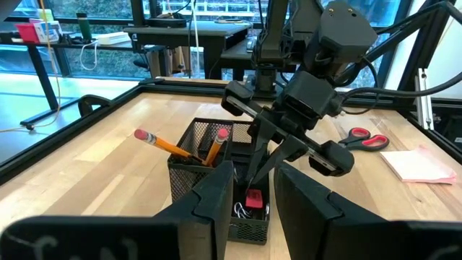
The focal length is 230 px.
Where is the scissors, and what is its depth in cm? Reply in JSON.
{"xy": [358, 141], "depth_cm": 45.0}
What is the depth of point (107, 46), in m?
1.75
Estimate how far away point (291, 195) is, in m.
0.08
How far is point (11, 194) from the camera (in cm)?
32.0
